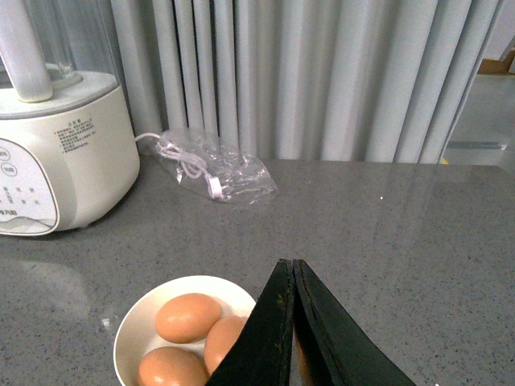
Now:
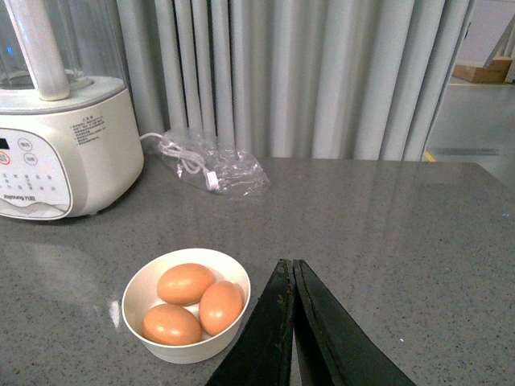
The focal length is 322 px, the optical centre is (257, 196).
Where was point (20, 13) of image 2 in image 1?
out of view
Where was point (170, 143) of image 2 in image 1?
[169, 144]
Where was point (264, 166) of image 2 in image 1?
[271, 171]
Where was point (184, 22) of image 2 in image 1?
[184, 12]
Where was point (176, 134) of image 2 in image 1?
[175, 135]
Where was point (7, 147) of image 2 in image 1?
out of view
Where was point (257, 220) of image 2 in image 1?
[266, 234]
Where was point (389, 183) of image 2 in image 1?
[406, 190]
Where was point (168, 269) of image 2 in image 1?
[168, 301]
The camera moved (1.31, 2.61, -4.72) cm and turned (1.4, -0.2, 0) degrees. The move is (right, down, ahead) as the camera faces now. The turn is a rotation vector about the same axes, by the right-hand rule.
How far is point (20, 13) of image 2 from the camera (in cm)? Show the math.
Same point in image 1: out of view, so can't triangulate
Estimated depth ≈ 34.7 cm
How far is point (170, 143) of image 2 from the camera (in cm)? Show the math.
Same point in image 1: (169, 144)
Lens distortion: small
With the camera's turn undone = (169, 144) rotated by (-1.4, 0.2, 0) degrees = (171, 152)
Shift in y = 152 − 143 = 9 px, too small to triangulate
Estimated depth ≈ 62.5 cm
